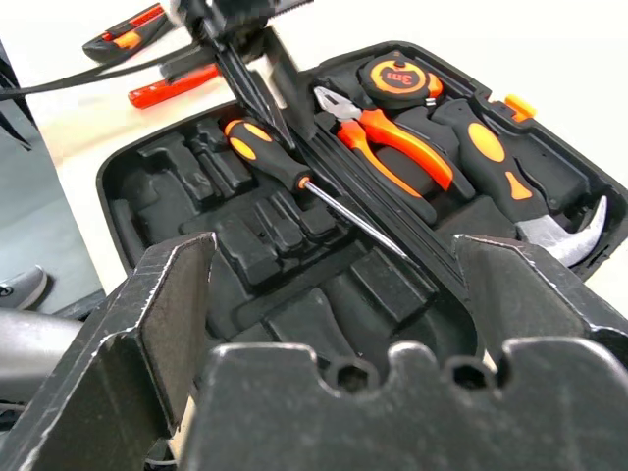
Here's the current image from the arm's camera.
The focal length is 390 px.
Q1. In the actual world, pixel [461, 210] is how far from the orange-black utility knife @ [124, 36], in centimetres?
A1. 35.3

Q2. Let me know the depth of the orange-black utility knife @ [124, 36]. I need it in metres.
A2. 0.375

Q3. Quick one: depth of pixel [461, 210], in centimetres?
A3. 24.8

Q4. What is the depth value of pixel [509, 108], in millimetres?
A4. 296

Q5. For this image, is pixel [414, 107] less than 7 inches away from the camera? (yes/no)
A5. no

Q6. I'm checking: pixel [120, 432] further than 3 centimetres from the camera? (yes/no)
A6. yes

